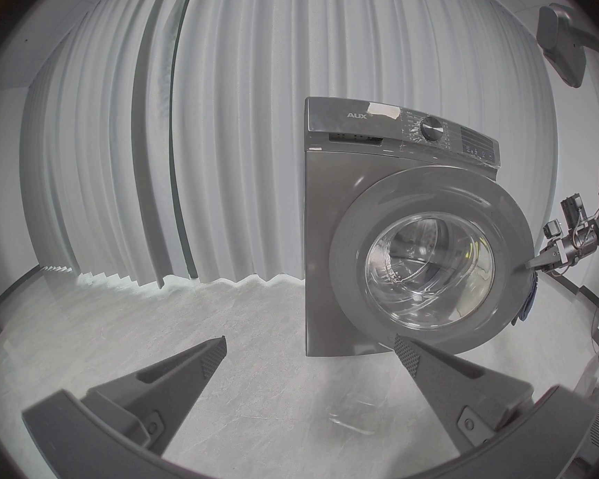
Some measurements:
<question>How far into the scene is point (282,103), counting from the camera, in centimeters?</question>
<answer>78.1</answer>
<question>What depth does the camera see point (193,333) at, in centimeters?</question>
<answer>72.8</answer>
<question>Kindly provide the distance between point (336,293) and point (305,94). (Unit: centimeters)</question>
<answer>92.8</answer>
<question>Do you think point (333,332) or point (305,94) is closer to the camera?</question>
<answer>point (333,332)</answer>
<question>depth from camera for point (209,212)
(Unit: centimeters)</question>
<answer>98.6</answer>
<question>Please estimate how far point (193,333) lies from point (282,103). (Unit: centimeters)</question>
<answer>120.6</answer>
